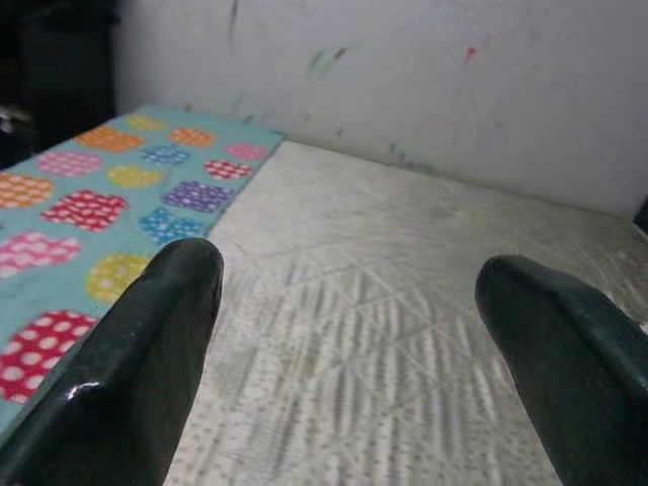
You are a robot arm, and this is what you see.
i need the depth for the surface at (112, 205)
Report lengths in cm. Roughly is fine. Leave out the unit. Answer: 87
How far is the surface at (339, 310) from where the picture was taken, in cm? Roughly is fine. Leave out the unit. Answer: 73
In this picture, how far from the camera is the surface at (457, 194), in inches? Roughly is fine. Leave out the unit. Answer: 52
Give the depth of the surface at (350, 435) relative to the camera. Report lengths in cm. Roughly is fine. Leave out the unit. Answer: 52
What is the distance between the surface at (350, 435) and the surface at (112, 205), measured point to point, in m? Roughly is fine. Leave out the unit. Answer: 0.68
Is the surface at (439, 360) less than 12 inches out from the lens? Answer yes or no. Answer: No
